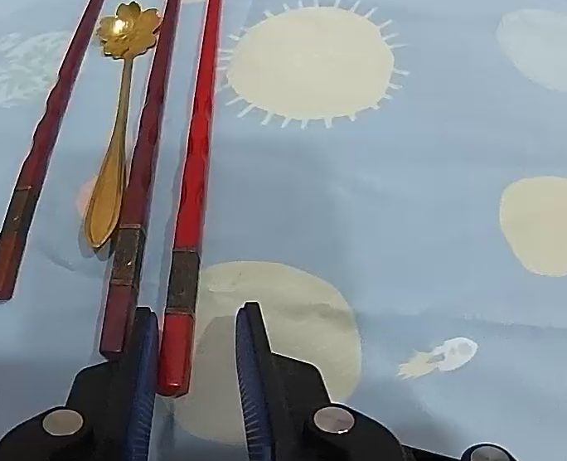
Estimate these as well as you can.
- Compute the depth of the spot at <72, 304> in camera coordinates. Roughly is fine.
- Approximately 14 cm.
- Checking: how far is the spot at <554, 354> from my camera right now? Roughly is fine.
- Approximately 12 cm.
- the spot at <38, 192> or the spot at <405, 17> nearer to camera
- The spot at <38, 192>.
- Which object lies further away from the lens, the spot at <259, 327> or the spot at <369, 91>?
- The spot at <369, 91>.
- Give the depth of the spot at <517, 241> relative to the camera. Roughly is fine.
- Approximately 14 cm.
- Roughly how far is the spot at <259, 327> from the spot at <72, 304> in the actual scene? Roughly is fine.
- Approximately 6 cm.
